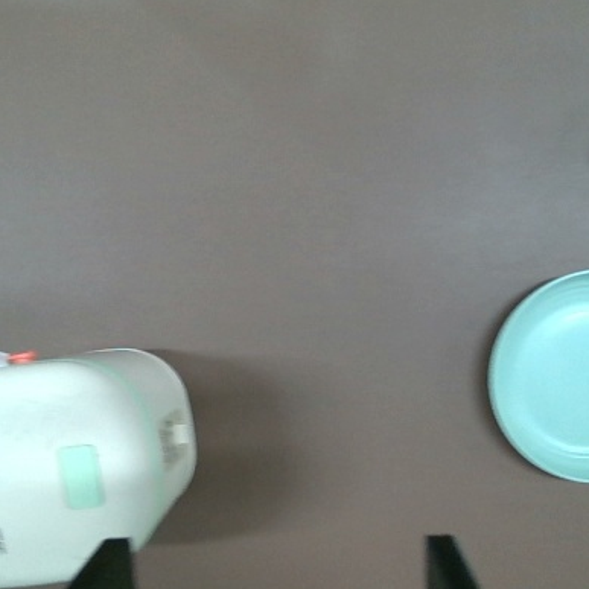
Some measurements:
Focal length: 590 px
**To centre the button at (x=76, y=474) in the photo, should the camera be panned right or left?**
left

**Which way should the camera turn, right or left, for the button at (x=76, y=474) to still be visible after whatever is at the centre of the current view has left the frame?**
left

